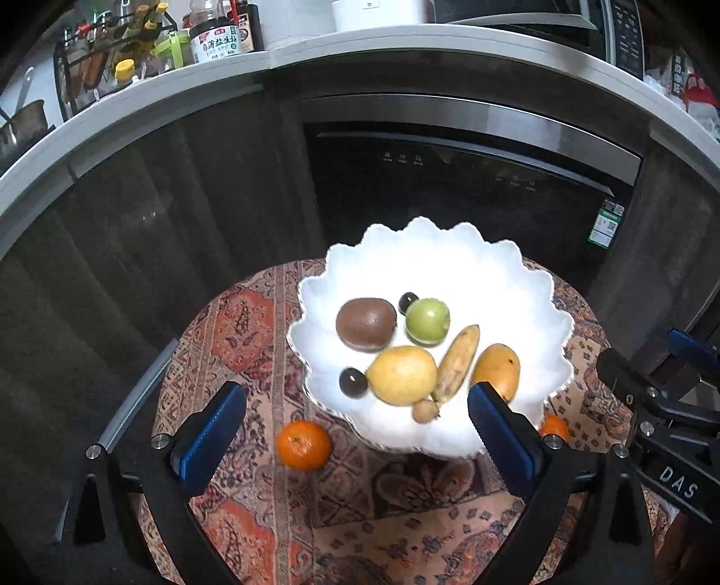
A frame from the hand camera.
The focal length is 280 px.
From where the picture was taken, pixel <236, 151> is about 394 millimetres away.
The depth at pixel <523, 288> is 284 millimetres.
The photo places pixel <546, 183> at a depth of 321 millimetres.
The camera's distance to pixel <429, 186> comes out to 436 millimetres.
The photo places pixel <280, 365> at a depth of 301 millimetres.
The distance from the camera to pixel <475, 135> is 333 millimetres.
